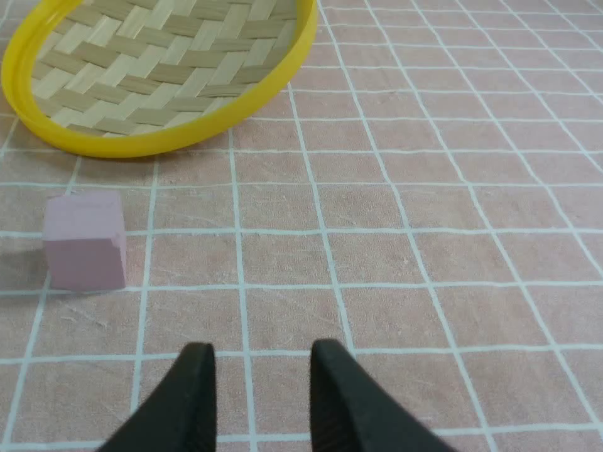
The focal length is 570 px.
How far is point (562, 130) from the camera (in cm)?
38.0
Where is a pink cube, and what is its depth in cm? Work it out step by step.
Location: (83, 231)
Edges: (81, 193), (87, 291)
Apparent span = √((87 - 81)² + (291 - 193)²) = 98 px
True span ≈ 4.7 cm
Depth = focal length · true span / apparent span = 570 · 4.7 / 98 = 27.3 cm
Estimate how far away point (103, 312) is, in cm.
26.7
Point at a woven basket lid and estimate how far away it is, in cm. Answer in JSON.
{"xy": [147, 61], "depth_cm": 41.0}
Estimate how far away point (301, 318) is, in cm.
26.5
